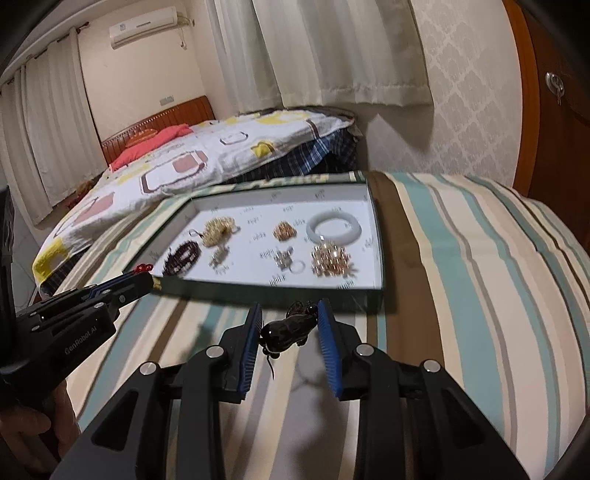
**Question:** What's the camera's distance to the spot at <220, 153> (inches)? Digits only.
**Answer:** 29.6

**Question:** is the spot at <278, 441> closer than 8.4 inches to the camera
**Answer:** Yep.

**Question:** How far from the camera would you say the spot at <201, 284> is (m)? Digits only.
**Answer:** 0.216

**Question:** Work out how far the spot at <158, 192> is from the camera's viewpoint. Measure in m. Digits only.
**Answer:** 0.614

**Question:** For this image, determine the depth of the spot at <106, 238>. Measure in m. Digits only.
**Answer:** 0.471

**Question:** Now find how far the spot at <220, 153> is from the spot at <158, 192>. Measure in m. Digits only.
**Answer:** 0.275

